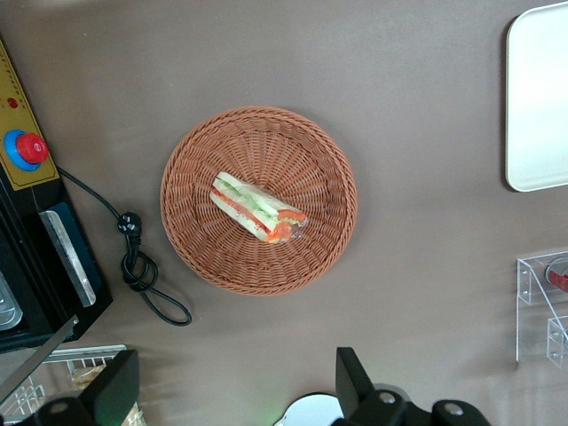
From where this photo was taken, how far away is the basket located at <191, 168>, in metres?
0.528 metres
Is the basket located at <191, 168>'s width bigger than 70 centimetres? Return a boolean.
false
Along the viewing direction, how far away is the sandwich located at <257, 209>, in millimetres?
463 millimetres
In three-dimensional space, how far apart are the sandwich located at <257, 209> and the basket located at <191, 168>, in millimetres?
142 millimetres
